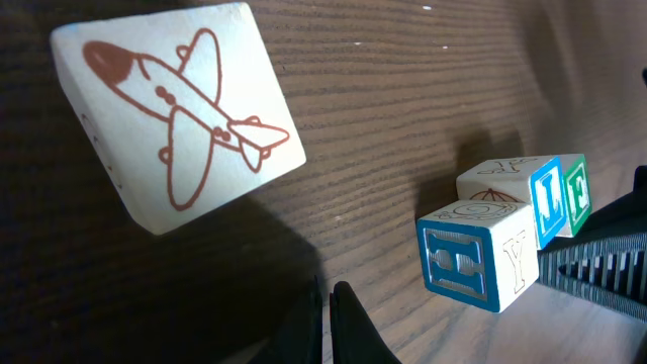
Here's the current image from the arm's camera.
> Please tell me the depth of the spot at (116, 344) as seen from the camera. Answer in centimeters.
7.0 centimeters.
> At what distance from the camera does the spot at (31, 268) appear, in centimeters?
6.2 centimeters.
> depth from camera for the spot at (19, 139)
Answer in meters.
0.061 meters.
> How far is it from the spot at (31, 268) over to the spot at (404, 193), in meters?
0.106 meters.
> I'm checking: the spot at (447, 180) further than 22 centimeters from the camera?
Nope.
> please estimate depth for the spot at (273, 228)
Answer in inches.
3.6 inches.
